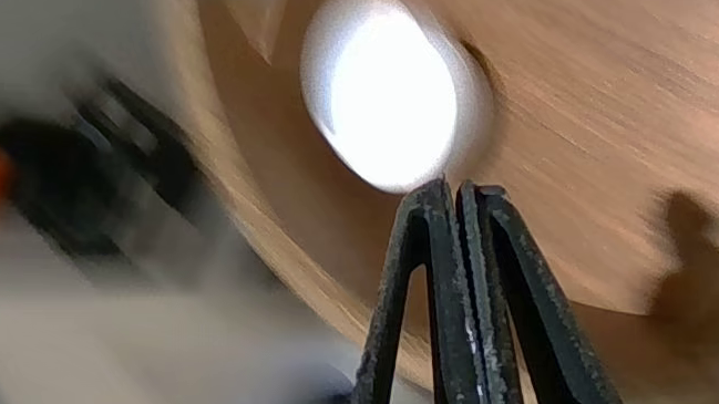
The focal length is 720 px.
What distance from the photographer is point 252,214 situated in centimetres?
35.2

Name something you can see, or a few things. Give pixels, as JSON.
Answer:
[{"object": "open drawer", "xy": [665, 116]}, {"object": "white puck", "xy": [389, 87]}]

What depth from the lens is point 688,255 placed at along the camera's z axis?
0.32 m

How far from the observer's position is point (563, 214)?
1.156 ft

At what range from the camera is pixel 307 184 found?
1.237 feet

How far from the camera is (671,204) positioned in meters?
0.32

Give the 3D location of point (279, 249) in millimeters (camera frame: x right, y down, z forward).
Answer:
(-38, 23, 342)

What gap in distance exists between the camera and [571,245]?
1.151 ft

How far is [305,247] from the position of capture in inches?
13.31

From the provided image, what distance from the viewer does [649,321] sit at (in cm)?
32.1
